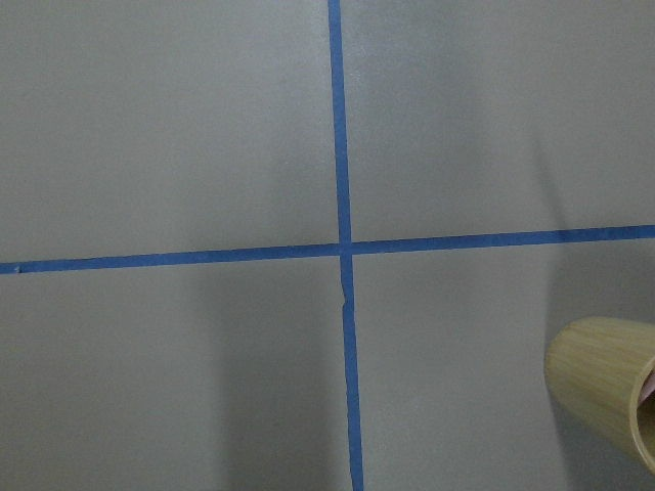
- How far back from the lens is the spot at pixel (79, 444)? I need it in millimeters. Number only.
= 401
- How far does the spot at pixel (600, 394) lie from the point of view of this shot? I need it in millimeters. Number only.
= 273
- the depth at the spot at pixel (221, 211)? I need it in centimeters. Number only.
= 40.0
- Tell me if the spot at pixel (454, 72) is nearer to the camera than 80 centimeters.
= yes
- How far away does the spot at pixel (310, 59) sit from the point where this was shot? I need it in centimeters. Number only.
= 40.0
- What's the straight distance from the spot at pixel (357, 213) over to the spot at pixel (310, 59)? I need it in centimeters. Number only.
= 13.7
